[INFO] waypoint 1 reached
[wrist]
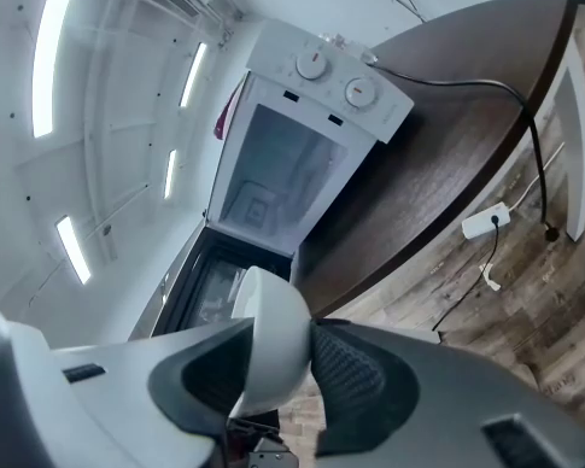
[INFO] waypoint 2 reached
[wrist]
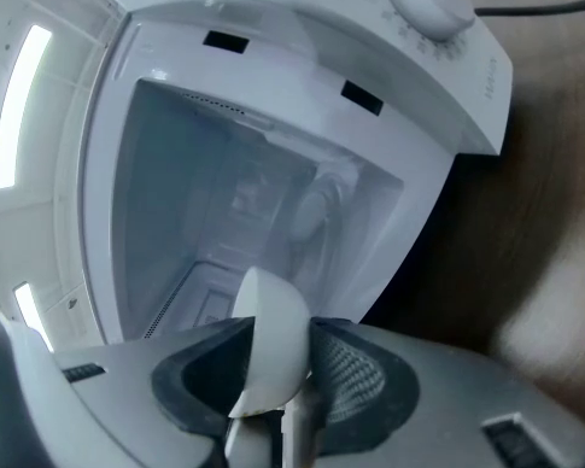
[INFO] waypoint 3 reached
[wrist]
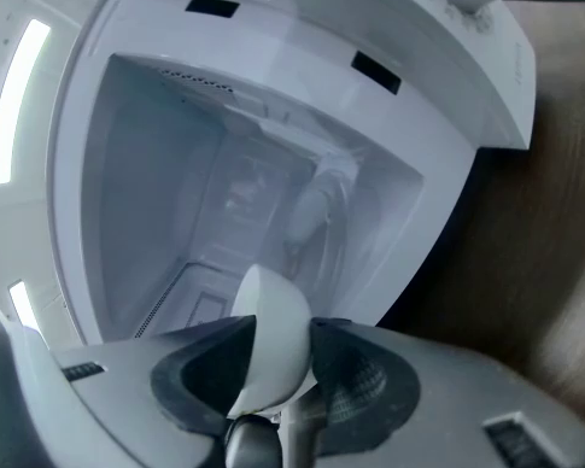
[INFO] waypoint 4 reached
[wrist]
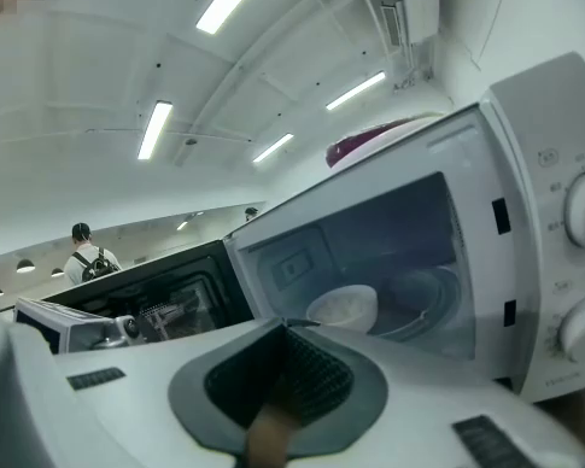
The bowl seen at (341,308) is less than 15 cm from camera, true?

No.

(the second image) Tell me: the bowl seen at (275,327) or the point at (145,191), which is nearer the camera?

The bowl seen at (275,327).

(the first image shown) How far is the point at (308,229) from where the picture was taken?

42.4 cm.

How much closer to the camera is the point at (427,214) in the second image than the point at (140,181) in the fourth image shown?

304.3 cm.

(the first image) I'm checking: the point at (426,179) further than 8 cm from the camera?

Yes.

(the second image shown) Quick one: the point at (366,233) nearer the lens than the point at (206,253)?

Yes.

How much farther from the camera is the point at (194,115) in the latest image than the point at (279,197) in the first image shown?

210.9 cm.

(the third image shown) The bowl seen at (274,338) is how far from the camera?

9.6 cm.

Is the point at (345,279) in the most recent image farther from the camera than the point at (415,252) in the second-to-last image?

Yes.

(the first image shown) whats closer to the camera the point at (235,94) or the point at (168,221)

The point at (235,94).

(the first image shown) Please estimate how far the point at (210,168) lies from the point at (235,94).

501.8 cm.

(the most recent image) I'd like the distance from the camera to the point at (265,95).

297.3 cm.

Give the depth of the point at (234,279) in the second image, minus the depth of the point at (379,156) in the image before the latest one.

30.8 cm.

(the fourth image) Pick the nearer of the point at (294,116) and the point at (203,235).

The point at (294,116).

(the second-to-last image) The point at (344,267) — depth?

13.1 cm.

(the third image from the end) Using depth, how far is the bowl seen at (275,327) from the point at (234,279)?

32.5 cm.

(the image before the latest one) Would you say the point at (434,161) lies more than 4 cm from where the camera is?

Yes.

